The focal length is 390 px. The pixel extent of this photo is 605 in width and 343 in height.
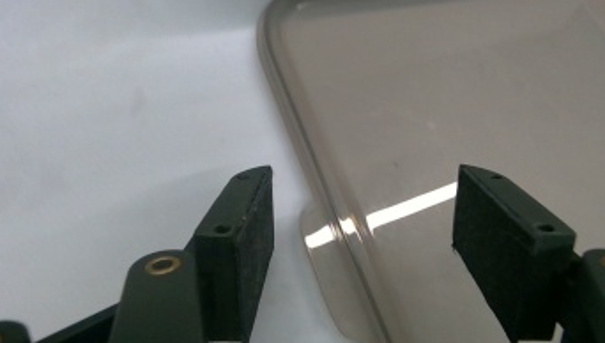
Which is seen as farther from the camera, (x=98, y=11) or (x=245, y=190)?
(x=98, y=11)

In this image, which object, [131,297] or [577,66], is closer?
[131,297]

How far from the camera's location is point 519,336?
70 mm

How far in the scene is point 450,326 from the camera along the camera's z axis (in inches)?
4.50

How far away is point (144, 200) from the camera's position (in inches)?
4.77

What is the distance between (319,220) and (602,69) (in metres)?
0.167

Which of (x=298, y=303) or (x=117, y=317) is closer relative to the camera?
(x=117, y=317)

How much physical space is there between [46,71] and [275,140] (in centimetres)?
8.3

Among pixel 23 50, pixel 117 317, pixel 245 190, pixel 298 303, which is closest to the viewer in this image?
pixel 117 317

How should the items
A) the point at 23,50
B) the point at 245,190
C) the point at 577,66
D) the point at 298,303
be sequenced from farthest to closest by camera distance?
the point at 577,66, the point at 23,50, the point at 298,303, the point at 245,190

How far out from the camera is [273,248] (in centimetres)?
11.7

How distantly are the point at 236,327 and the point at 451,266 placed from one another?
0.080 m

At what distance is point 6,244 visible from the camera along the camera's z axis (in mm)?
110

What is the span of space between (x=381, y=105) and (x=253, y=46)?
2.21 inches

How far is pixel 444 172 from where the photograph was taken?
140 millimetres

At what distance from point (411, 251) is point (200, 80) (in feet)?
0.319

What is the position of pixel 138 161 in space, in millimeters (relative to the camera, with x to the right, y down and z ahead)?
(-53, -3, 127)

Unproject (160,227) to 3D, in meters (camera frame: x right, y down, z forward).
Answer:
(-0.043, 0.017, 0.118)

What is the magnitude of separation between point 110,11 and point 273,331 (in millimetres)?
136

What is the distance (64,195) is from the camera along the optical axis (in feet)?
0.390

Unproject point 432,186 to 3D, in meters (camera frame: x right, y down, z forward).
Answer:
(0.047, 0.005, 0.137)

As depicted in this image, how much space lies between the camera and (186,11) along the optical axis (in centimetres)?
16.1

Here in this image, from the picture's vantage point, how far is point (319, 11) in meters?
0.170
